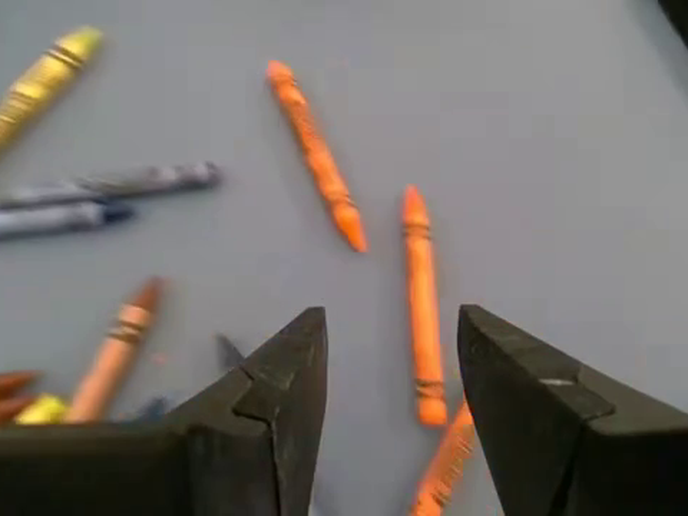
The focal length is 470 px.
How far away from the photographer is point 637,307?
0.639 feet

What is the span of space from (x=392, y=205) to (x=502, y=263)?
51mm

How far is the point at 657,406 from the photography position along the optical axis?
0.063 m

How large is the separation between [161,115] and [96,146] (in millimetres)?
28

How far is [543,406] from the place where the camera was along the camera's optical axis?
68 millimetres

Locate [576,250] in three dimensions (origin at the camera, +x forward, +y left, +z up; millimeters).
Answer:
(201, -101, 3)

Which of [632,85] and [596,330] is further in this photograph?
[632,85]

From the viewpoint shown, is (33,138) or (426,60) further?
(426,60)

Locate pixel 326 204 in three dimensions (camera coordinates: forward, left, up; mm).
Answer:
(187, 7, 22)

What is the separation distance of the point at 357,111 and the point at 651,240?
146 millimetres

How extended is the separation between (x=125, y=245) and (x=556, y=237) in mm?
174

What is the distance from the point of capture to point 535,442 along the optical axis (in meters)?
0.071

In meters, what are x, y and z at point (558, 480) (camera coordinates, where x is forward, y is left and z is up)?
(0.065, -0.030, -0.031)

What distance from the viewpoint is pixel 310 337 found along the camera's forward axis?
0.087 m

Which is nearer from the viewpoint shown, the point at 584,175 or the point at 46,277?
the point at 46,277

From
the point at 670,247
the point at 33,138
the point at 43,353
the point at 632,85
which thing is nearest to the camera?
the point at 43,353

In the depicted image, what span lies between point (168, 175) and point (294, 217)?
0.162ft

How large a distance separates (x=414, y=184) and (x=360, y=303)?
0.059m

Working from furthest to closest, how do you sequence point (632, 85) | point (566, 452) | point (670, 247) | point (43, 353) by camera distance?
point (632, 85) → point (670, 247) → point (43, 353) → point (566, 452)

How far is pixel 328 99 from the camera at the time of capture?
0.684ft

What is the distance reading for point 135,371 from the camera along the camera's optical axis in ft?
0.495

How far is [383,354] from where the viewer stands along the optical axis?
0.168 metres

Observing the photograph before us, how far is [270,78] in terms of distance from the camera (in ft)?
0.677
